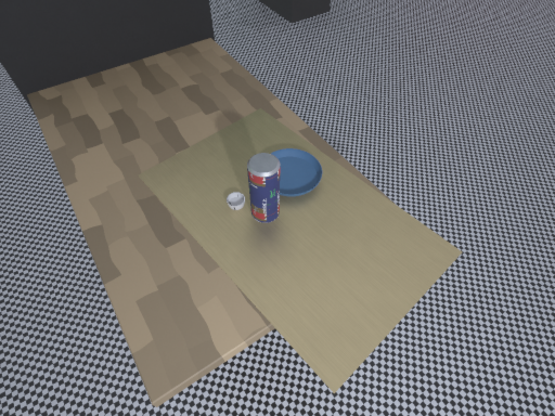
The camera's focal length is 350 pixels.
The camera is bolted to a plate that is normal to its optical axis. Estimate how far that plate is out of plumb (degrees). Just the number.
53

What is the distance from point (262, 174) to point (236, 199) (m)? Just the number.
0.149

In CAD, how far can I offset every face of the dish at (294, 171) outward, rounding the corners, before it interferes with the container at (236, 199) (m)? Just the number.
0.046

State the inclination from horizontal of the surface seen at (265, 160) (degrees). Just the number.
0

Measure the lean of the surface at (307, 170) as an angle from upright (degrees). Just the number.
89

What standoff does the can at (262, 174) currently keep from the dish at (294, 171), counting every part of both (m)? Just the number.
0.014

